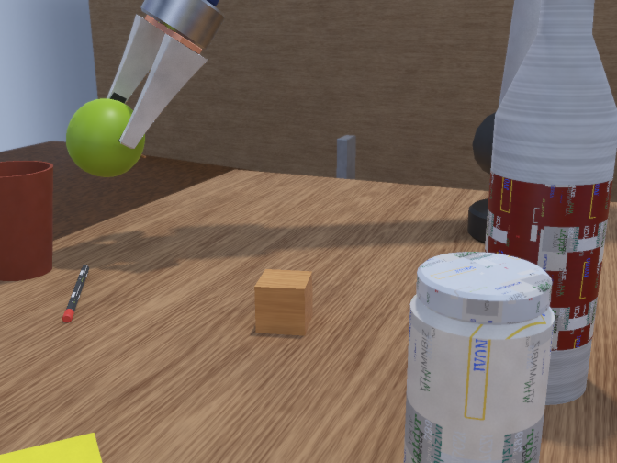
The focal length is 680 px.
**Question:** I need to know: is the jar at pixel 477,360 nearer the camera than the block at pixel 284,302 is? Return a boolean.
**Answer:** true

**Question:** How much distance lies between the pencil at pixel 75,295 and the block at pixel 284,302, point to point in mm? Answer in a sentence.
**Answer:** The estimated distance from the block at pixel 284,302 to the pencil at pixel 75,295 is 206mm.

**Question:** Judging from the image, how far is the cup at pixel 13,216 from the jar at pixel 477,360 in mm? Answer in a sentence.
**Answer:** A straight line from the cup at pixel 13,216 to the jar at pixel 477,360 would be 497mm long.

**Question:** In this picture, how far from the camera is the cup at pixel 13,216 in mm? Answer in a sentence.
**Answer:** The estimated depth of the cup at pixel 13,216 from the camera is 649mm.

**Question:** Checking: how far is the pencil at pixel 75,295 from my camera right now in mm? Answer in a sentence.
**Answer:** From the viewpoint of this photo, the pencil at pixel 75,295 is 618mm away.

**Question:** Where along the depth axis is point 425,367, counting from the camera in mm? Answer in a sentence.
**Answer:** From the lens, point 425,367 is about 333mm away.

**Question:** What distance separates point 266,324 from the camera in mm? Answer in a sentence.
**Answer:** The depth of point 266,324 is 553mm.

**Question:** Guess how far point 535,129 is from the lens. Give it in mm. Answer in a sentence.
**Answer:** Judging by eye, point 535,129 is 402mm from the camera.

